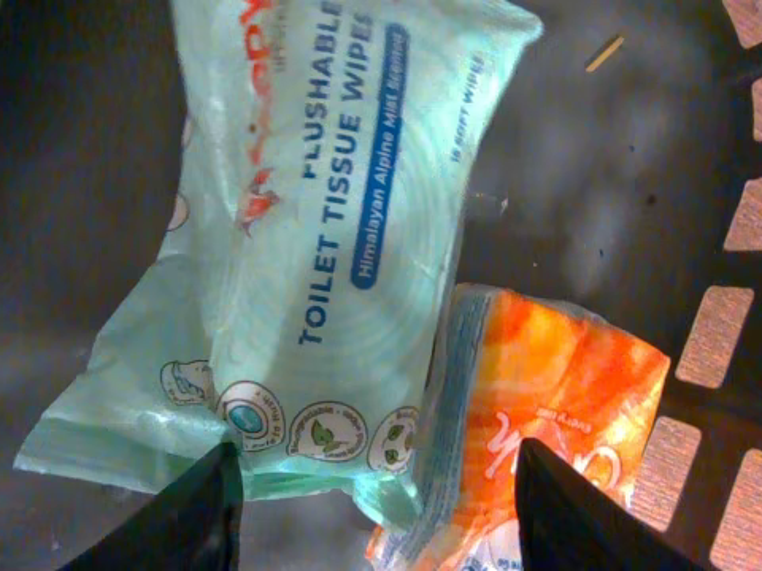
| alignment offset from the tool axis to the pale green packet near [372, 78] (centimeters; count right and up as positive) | -0.1, 6.6 |
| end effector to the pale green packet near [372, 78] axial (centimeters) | 1.5 |
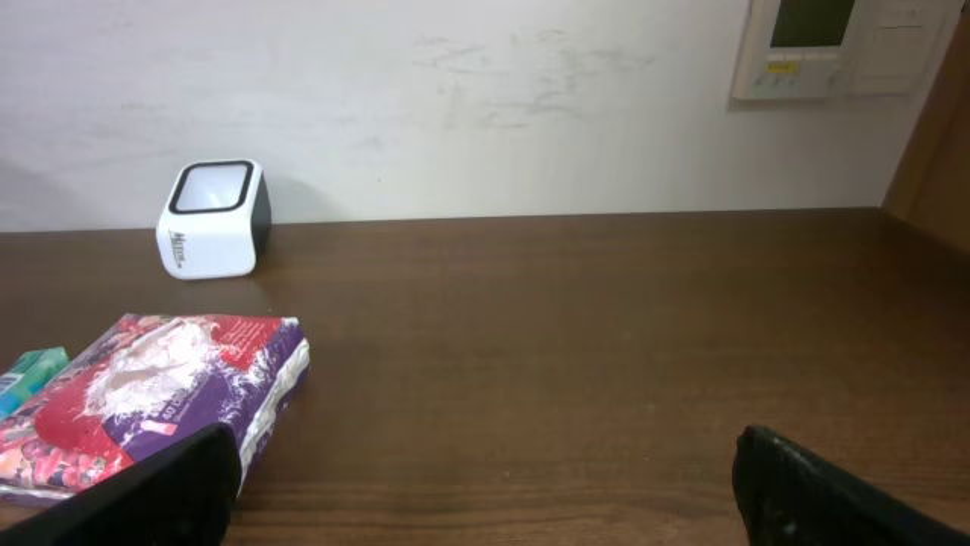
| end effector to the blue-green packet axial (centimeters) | 17.7 |
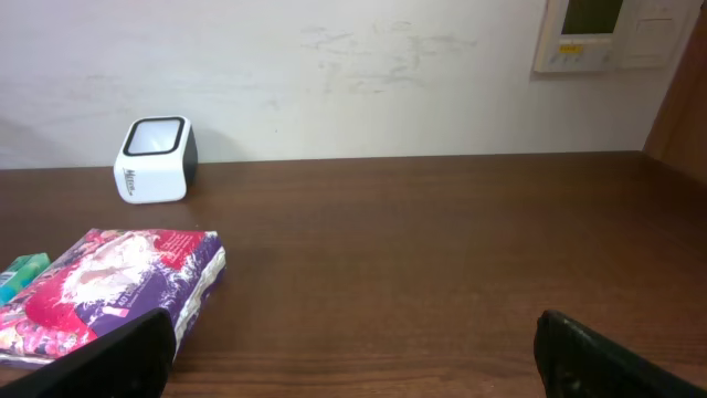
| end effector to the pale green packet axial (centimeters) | 17.7 |
